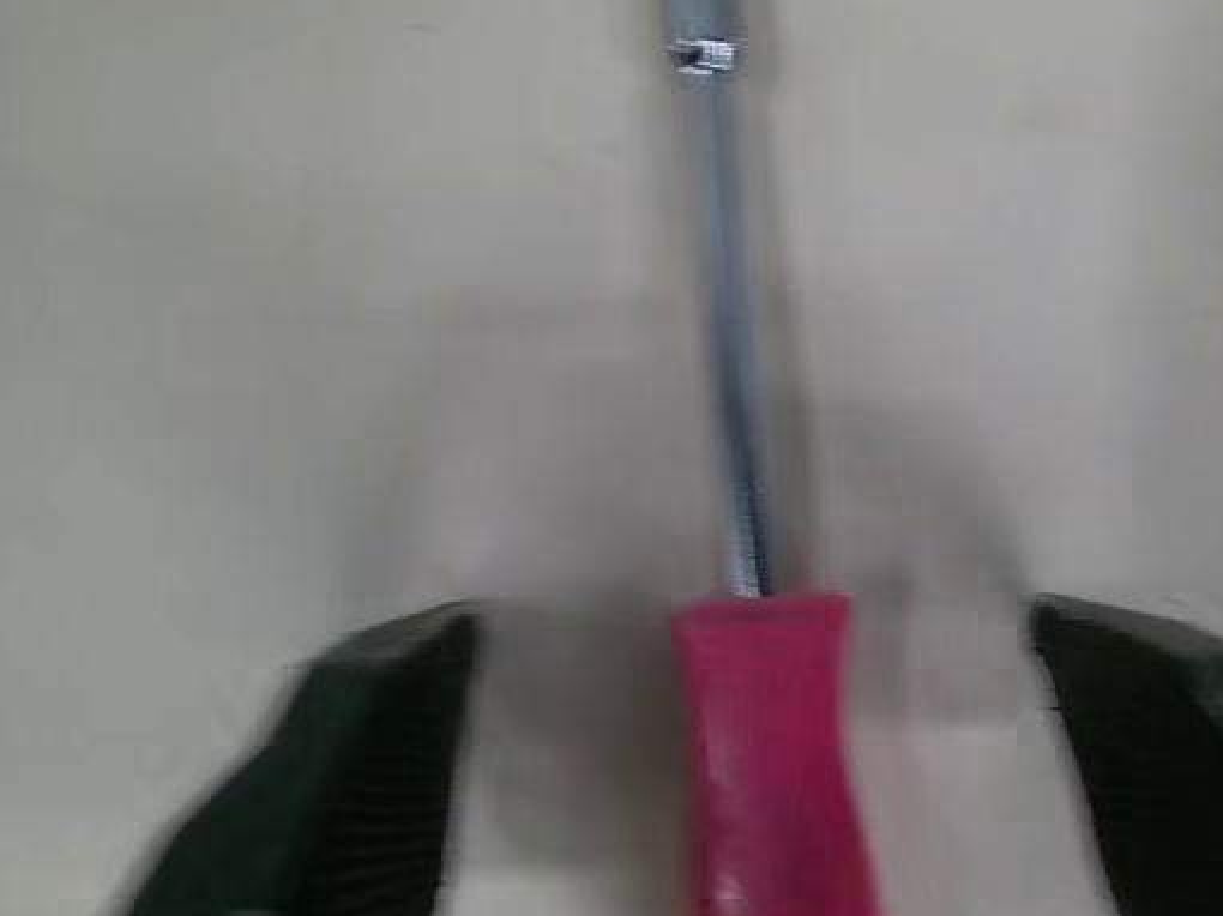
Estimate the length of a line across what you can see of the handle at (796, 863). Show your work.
Physical size ≈ 1.6 cm
Endpoints: (694, 869), (866, 859)
Size in the image = √((866 - 694)² + (869 - 859)²) = 172 px
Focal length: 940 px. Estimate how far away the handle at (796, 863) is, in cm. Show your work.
Depth = focal length × physical size / size in the image = 940 × 1.6 / 172 = 8.7 cm
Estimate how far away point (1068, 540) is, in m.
0.102
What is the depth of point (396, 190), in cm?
9.9
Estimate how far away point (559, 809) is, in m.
0.099
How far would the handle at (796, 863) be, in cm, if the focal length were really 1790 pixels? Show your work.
Depth = focal length × physical size / size in the image = 1790 × 1.6 / 172 = 16.7 cm
